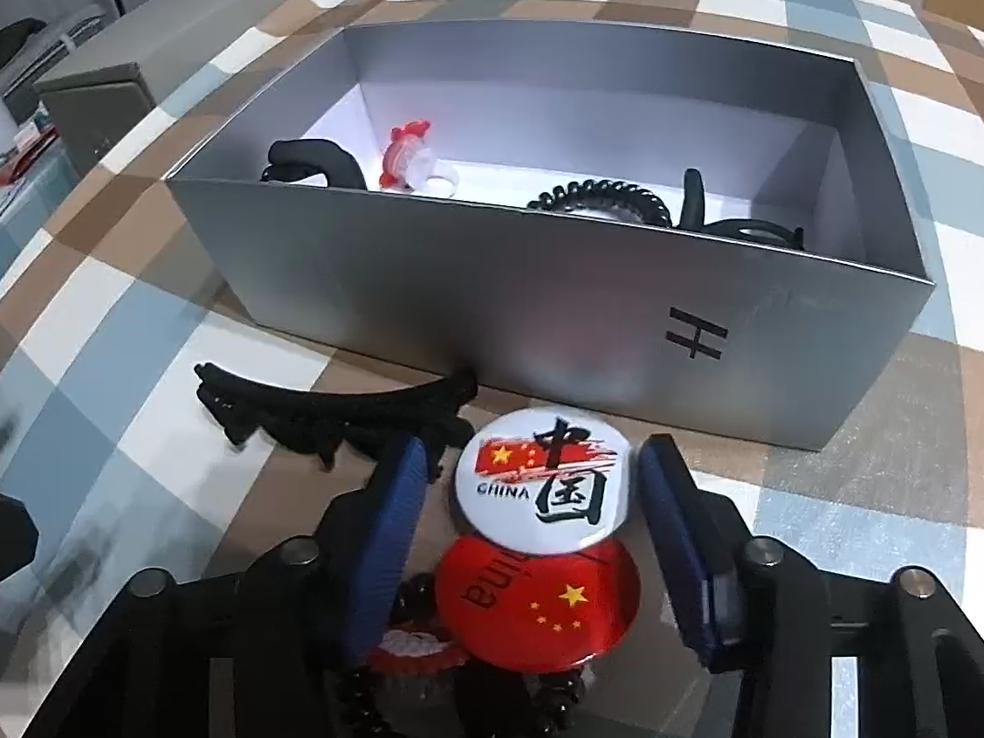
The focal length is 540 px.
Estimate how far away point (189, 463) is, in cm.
13.5
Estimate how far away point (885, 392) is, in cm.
13.0
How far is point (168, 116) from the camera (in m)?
0.304
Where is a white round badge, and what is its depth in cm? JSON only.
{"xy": [546, 478], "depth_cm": 11.6}
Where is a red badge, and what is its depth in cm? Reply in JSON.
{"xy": [537, 600], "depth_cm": 9.4}
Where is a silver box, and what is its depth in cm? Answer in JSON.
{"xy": [519, 277], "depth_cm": 10.8}
